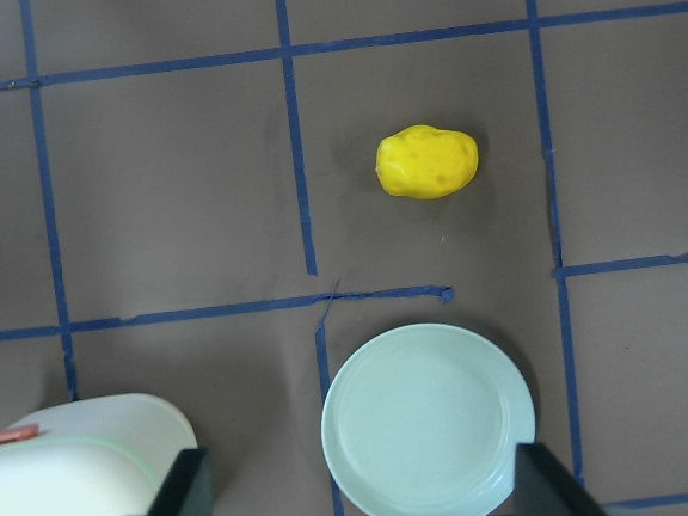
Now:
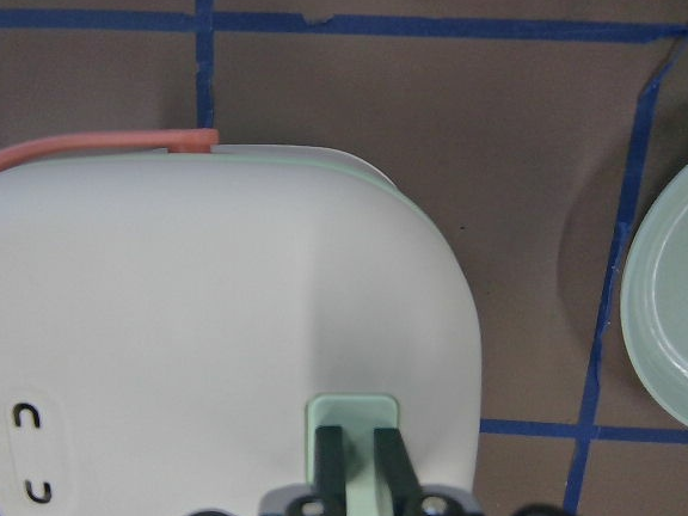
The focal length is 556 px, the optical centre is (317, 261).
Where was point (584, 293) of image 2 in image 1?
[315, 448]
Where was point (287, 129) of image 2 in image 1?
[120, 380]
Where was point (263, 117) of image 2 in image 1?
[105, 376]
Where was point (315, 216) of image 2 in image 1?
[74, 470]
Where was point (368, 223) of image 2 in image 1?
[98, 469]
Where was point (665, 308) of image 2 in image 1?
[359, 452]
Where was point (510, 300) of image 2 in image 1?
[273, 460]
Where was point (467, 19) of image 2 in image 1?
[211, 307]
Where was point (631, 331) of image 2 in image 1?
[337, 470]
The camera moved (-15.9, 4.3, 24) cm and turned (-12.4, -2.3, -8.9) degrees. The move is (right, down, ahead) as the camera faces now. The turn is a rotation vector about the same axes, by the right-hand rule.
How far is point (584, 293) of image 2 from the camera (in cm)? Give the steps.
Match in image 1: (315, 448)
Lens distortion: small
Corrected for the turn = (315, 448) rotated by (12.4, 2.3, 8.9) degrees = (318, 321)
Shift in x = 318 − 584 = -266 px
Pixels from centre = 318 − 317 = 1 px
Depth = (focal length × move right − pixels from centre × move ahead) ÷ shift = (556 × (-15.9) − 1 × 24) ÷ (-266) = (-8840.4 − 24) ÷ (-266) = -8864.4 ÷ (-266) = 33.3 cm
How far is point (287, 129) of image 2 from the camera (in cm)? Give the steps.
Match in image 1: (120, 380)
Lens distortion: small
Corrected for the turn = (120, 380) rotated by (12.4, 2.3, 8.9) degrees = (141, 229)
Shift in x = 141 − 287 = -146 px
Pixels from centre = 141 − 317 = -176 px
Depth = (focal length × move right − pixels from centre × move ahead) ÷ shift = (556 × (-15.9) − (-176) × 24) ÷ (-146) = (-8840.4 − (-4224)) ÷ (-146) = -4616.4 ÷ (-146) = 31.6 cm
